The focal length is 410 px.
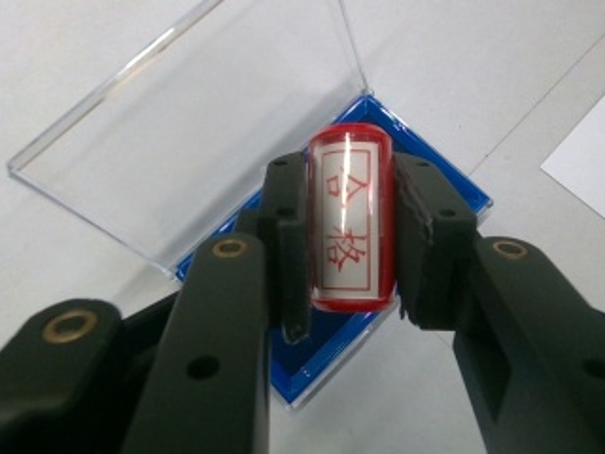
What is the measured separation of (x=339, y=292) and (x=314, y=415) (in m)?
0.12

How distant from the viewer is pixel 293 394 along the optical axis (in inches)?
7.04

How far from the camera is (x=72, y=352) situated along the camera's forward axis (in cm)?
5.8

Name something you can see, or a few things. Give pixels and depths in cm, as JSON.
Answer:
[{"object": "red stamp", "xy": [350, 220], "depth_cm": 10.1}]

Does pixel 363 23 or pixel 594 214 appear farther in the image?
pixel 363 23

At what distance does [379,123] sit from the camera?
0.677 feet

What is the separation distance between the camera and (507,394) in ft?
0.21

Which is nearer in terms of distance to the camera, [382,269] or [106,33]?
[382,269]

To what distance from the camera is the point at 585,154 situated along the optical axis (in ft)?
0.68

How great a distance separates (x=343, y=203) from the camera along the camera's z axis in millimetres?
102

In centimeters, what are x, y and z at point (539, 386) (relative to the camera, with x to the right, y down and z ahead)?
(3.2, 2.2, 5.4)

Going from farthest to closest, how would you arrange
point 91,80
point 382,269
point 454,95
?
point 91,80, point 454,95, point 382,269

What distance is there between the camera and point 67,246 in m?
0.22

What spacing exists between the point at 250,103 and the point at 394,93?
0.263 ft

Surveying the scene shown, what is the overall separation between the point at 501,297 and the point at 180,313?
51 mm

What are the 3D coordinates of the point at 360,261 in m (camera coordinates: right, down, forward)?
(0.014, 0.009, 0.101)

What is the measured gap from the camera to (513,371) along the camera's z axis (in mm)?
61

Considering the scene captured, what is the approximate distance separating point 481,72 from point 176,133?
17.3 cm
